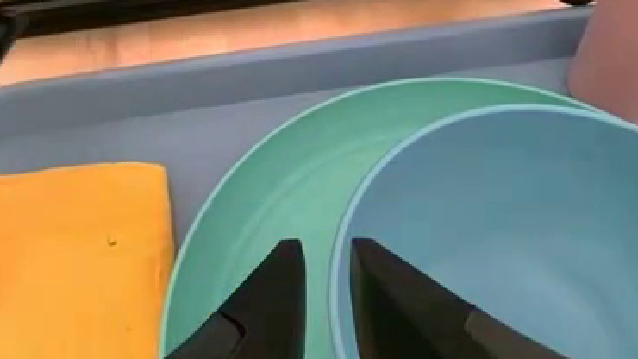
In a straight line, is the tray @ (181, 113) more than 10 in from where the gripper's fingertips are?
No

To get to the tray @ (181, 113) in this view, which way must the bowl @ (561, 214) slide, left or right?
Left

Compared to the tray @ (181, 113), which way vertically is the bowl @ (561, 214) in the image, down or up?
Down

